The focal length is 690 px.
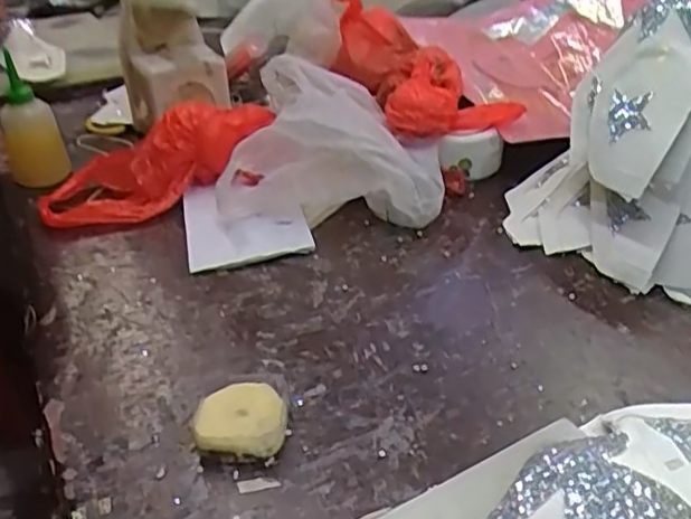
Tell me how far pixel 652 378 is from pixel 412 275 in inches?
9.02

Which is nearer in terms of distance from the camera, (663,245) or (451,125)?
(663,245)

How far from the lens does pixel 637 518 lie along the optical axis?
347 millimetres

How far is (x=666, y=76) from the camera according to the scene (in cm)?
62.3

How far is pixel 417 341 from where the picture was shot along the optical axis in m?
0.579

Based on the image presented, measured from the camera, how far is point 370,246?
71.5cm

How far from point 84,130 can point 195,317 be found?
0.559m

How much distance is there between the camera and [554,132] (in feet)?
2.661

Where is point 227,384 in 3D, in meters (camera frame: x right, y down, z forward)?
(-0.089, 0.094, 0.522)

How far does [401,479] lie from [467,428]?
65mm

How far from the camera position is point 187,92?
909mm

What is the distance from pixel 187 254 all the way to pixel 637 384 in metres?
0.430

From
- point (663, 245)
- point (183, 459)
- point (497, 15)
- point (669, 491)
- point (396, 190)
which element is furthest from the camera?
point (497, 15)

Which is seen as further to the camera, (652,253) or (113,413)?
(652,253)

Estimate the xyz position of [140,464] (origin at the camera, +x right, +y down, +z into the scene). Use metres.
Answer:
(-0.144, 0.144, 0.487)

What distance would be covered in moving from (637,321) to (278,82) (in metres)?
0.510

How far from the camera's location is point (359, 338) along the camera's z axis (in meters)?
0.591

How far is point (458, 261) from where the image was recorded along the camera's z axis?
2.248 feet

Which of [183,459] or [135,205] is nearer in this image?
[183,459]

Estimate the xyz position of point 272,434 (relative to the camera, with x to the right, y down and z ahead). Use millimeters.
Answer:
(-51, 122, 483)

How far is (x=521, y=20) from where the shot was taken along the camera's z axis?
3.261 ft

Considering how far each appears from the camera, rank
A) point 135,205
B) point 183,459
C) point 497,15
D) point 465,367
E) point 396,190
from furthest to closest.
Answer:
point 497,15
point 135,205
point 396,190
point 465,367
point 183,459

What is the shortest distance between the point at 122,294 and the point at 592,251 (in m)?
0.450
